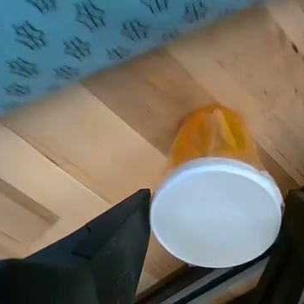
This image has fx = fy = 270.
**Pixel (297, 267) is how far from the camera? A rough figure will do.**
From the viewpoint of this photo, pixel (297, 267) is 12 cm away.

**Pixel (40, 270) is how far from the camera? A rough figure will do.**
From the viewpoint of this photo, pixel (40, 270) is 5 cm away.

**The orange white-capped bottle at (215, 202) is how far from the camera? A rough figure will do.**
From the viewpoint of this photo, the orange white-capped bottle at (215, 202) is 9 cm away.

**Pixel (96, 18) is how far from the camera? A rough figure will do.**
From the viewpoint of this photo, pixel (96, 18) is 10 cm away.

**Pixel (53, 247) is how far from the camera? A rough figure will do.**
From the viewpoint of this photo, pixel (53, 247) is 7 cm away.

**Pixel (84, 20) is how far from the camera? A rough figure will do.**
From the viewpoint of this photo, pixel (84, 20) is 10 cm away.

